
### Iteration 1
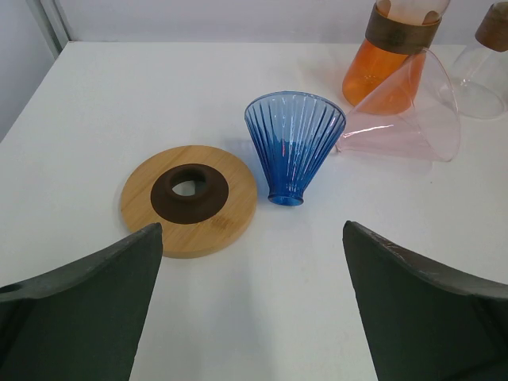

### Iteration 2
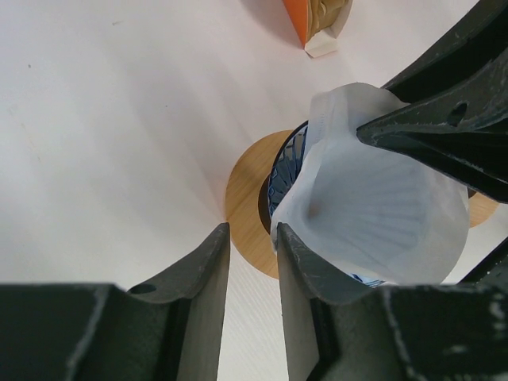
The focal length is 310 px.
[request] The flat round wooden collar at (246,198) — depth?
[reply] ~0.235 meters
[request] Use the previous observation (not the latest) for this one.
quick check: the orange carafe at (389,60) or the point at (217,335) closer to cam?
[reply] The point at (217,335)
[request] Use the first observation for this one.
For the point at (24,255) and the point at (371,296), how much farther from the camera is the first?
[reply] ~0.130 meters
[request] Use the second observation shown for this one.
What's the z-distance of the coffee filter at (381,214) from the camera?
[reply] ~0.189 meters
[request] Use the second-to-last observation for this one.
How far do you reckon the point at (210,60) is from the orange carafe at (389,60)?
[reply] ~0.242 meters
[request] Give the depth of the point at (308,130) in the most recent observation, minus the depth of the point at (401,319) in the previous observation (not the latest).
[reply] 0.076 meters
